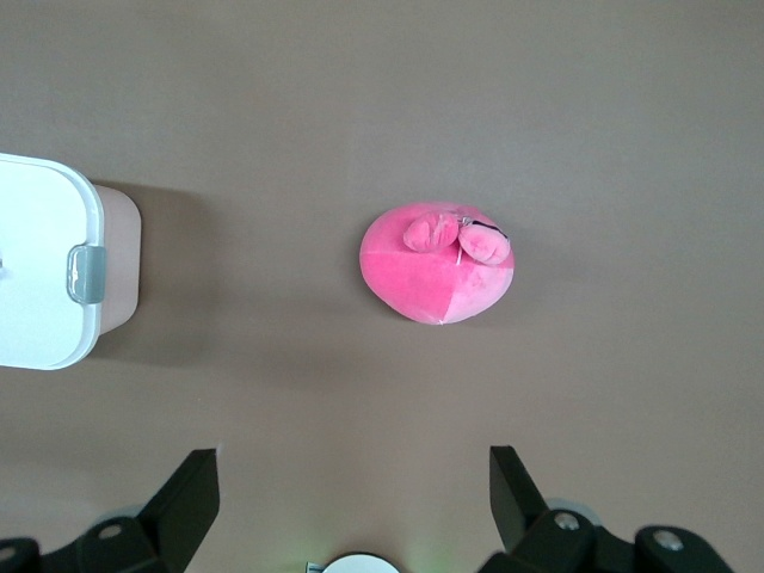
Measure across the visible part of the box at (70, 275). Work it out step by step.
Physical size ≈ 22.3 cm
Edges: (70, 168), (70, 364)
Size in the image = 364 − 168 = 196 px
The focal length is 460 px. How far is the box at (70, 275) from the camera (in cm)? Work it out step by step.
Distance from the camera = focal length × physical size ÷ size in the image = 460 × 22.3 ÷ 196 = 52.3 cm
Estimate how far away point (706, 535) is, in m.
0.687
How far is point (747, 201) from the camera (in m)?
0.618
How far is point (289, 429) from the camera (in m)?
0.687
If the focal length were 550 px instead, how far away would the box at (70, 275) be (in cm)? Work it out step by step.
Distance from the camera = focal length × physical size ÷ size in the image = 550 × 22.3 ÷ 196 = 62.6 cm
